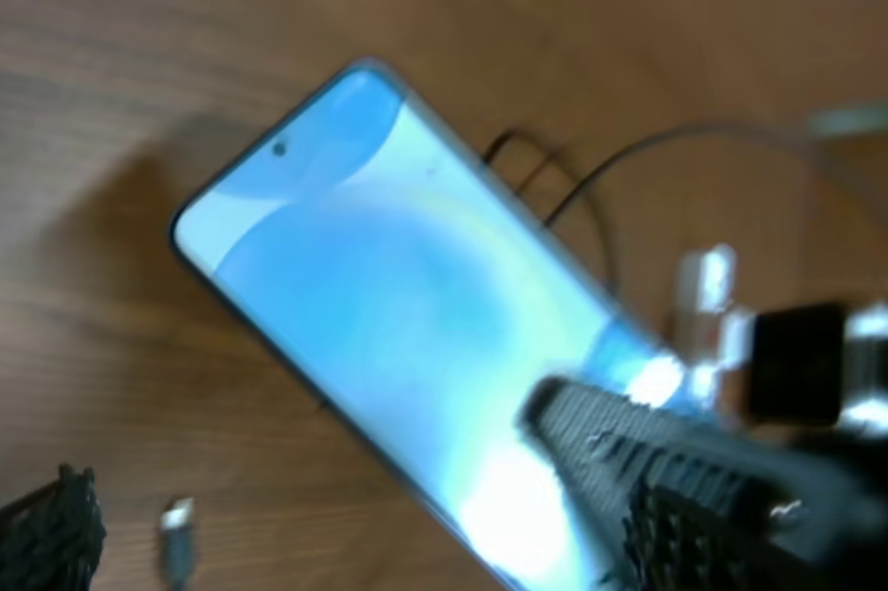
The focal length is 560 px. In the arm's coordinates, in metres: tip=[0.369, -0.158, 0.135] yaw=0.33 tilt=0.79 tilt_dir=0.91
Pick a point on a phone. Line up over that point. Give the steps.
Phone: pixel (366, 246)
Spot straight below the gripper: (112, 381)
Offset right in the picture ~ 0.032 m
Offset up in the picture ~ 0.047 m
Picture right, in the arm's axes = (cos(yaw), sin(yaw)) = (cos(0.33), sin(0.33)) = (0.946, 0.324)
Picture up, in the arm's axes = (-sin(yaw), cos(yaw)) = (-0.324, 0.946)
Move = offset right * picture right + offset up * picture up = 0.032 * (0.946, 0.324) + 0.047 * (-0.324, 0.946) = (0.015, 0.055) m
Target = tip + move = (0.369, -0.158) + (0.015, 0.055) = (0.384, -0.103) m
Length of the move = sqrt(0.015**2 + 0.055**2) = 0.057 m
Already lined up (within 0.02 m)? 0.057 >= 0.02, so no
